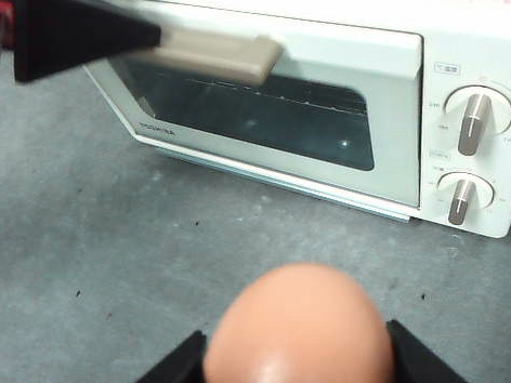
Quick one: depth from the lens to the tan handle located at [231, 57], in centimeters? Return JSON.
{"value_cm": 27.9}
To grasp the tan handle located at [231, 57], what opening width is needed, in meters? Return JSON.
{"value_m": 0.026}
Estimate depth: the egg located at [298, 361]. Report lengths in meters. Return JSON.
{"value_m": 0.091}
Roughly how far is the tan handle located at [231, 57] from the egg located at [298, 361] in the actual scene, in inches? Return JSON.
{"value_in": 8.9}
